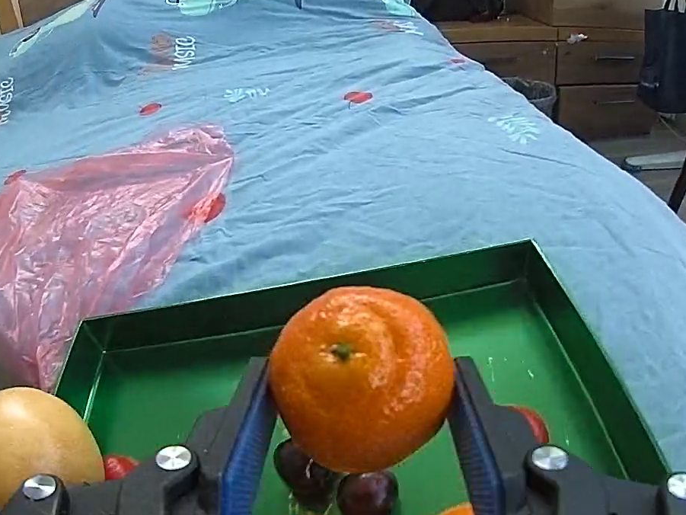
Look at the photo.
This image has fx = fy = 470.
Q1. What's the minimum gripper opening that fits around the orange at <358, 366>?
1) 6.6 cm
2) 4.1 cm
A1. 2

